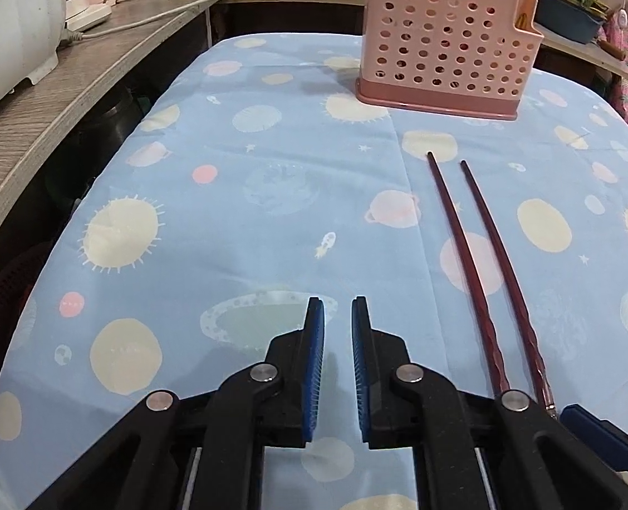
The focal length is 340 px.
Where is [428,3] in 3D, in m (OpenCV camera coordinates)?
(0.096, -0.213, 0.222)

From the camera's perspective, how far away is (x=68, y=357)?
0.523 ft

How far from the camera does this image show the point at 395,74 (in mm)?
287

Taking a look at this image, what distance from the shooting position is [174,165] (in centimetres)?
25.3

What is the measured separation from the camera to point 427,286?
19.4 centimetres

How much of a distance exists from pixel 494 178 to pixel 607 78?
88.0 cm

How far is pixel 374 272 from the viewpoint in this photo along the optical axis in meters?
0.200

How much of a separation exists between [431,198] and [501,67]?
176mm

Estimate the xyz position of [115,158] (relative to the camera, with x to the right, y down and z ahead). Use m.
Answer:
(-0.183, -0.082, 0.265)

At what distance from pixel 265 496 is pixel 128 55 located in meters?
0.373

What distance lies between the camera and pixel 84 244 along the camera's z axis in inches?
8.13

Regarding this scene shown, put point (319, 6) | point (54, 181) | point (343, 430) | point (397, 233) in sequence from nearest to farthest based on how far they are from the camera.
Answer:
point (343, 430) < point (397, 233) < point (54, 181) < point (319, 6)

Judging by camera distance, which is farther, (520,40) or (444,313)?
(520,40)

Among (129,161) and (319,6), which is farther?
(319,6)

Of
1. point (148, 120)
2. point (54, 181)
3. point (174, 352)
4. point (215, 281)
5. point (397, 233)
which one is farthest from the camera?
point (54, 181)

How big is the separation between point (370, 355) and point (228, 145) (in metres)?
0.230

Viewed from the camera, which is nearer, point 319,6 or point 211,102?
point 211,102

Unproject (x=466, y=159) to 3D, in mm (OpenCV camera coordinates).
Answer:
(129, -79, 261)

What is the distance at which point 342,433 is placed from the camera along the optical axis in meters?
0.147

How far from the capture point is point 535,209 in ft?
0.753

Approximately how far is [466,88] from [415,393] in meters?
0.316

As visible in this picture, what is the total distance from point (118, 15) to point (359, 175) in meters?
0.494

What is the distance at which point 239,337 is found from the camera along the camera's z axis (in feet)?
0.576
